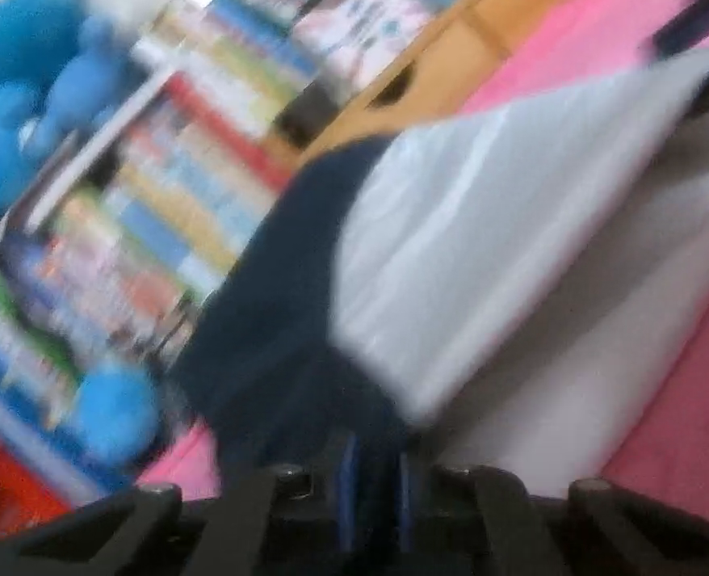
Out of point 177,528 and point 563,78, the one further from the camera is point 563,78.
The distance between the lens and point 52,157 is 501 mm.
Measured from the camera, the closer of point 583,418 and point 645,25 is point 583,418.
